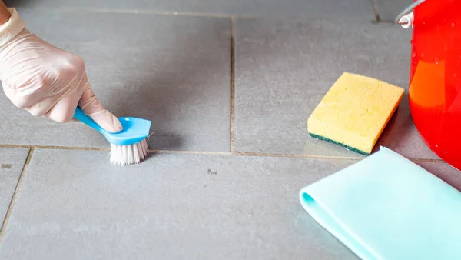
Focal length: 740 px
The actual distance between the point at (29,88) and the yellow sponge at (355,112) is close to 348 millimeters.
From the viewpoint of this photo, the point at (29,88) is 700 millimeters away.
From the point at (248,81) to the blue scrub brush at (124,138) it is 206 millimeters.
